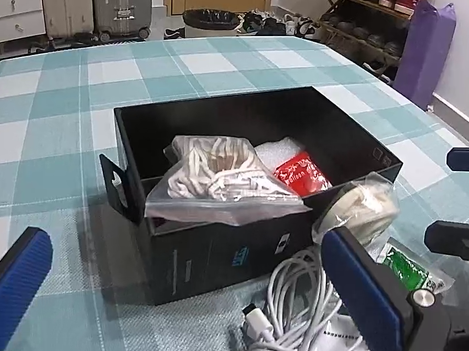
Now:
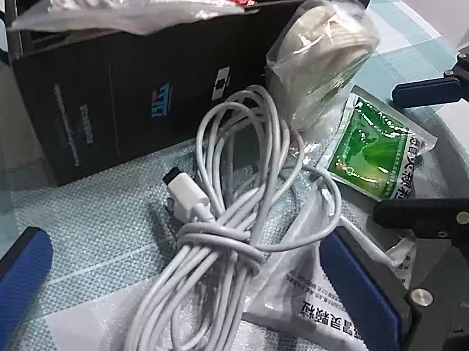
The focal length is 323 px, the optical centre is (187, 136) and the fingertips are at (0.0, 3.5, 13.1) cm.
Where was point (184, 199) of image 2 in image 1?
[255, 325]
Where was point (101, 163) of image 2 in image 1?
[190, 292]
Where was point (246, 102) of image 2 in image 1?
[305, 258]
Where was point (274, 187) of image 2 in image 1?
[317, 320]
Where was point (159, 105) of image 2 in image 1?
[238, 259]
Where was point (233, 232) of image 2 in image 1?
[286, 349]
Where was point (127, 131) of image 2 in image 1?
[212, 273]
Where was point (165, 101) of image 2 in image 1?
[243, 257]
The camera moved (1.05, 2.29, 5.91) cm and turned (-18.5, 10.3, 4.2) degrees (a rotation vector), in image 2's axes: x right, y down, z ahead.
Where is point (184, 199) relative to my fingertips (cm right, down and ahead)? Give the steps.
Match in image 1: (255, 325)
Lens distortion: too large to triangulate
Depth ≈ 11.5 cm
Right of the camera = (x - centre x) * depth / focal length = (184 - 187) * 11.5 / 323 = -0.1 cm
Down from the camera = (y - centre y) * depth / focal length = (199 - 136) * 11.5 / 323 = 2.2 cm
From the fingertips = (right, down, depth) - fingertips = (-0.1, 2.2, 11.5) - (0.0, 3.5, 13.1) = (-0.1, -1.3, -1.6) cm
Would the fingertips close on that exact spot? maybe
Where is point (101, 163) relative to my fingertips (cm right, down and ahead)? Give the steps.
Match in image 1: (190, 292)
Lens distortion: too large to triangulate
Depth ≈ 14.0 cm
Right of the camera = (x - centre x) * depth / focal length = (101 - 187) * 14.0 / 323 = -3.7 cm
Down from the camera = (y - centre y) * depth / focal length = (163 - 136) * 14.0 / 323 = 1.2 cm
From the fingertips = (right, down, depth) - fingertips = (-3.7, 1.2, 14.0) - (0.0, 3.5, 13.1) = (-3.7, -2.3, 0.9) cm
Would the fingertips close on that exact spot? no
